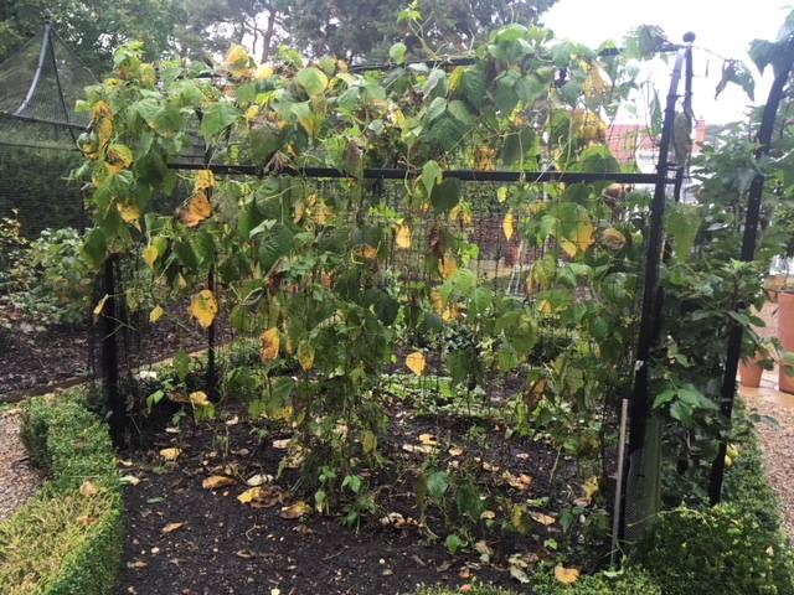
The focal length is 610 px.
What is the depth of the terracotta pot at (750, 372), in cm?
566.0
